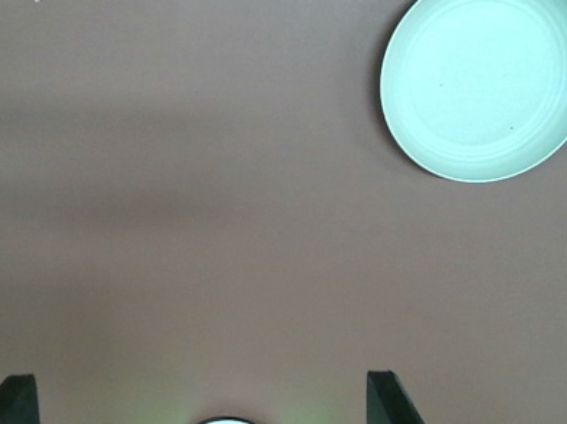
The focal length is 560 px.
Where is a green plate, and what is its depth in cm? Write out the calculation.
Position in the image: (490, 62)
Endpoints: (416, 2), (561, 146)
Size in the image = sqrt((561 - 416)^2 + (146 - 2)^2) = 204 px
Real size ≈ 22.2 cm
Depth = focal length * real size / size in the image = 560 * 22.2 / 204 = 60.9 cm
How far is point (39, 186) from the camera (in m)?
0.654
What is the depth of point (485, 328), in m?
0.683
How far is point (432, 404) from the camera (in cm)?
71.6
